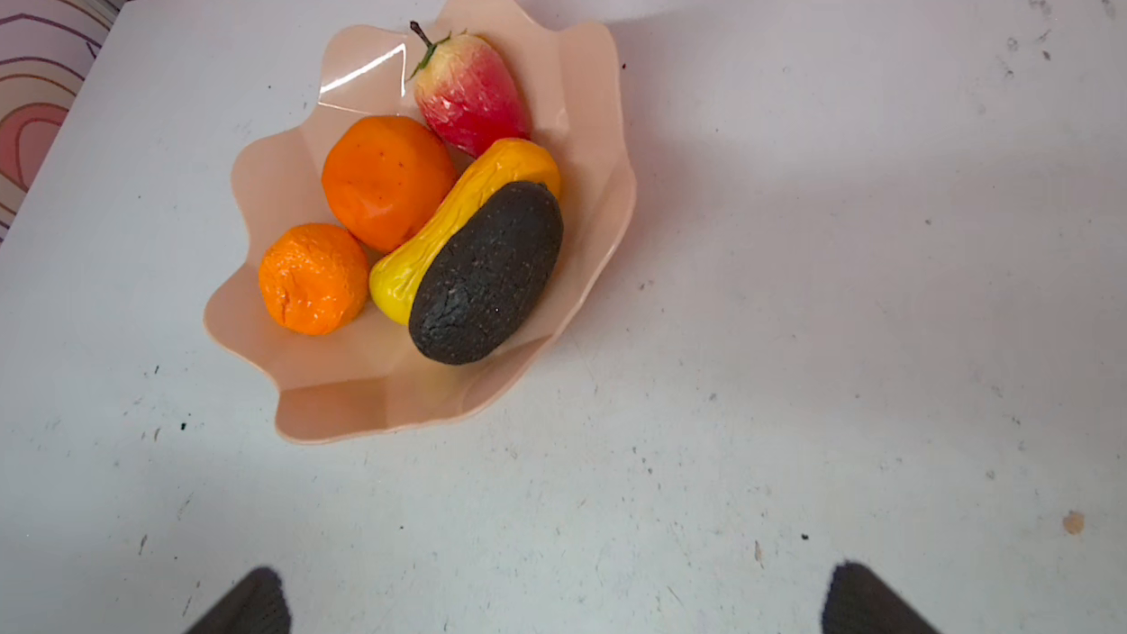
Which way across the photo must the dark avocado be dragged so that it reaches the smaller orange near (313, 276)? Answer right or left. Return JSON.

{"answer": "left"}

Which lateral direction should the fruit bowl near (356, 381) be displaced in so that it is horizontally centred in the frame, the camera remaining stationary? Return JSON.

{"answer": "right"}

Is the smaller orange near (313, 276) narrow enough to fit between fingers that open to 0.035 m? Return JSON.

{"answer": false}

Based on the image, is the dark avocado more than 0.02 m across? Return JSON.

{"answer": true}

